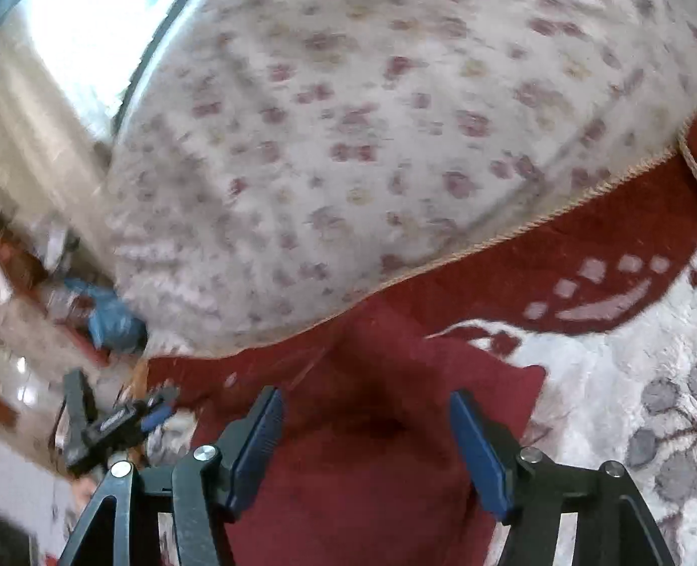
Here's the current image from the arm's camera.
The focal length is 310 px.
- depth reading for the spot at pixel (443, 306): 282 mm
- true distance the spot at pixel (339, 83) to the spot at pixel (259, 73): 109 mm
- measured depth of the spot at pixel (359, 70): 277 mm
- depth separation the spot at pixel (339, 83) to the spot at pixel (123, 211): 263 mm
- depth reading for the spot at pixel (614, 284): 158 mm
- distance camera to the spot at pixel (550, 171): 218 mm
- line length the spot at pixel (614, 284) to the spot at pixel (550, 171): 117 mm
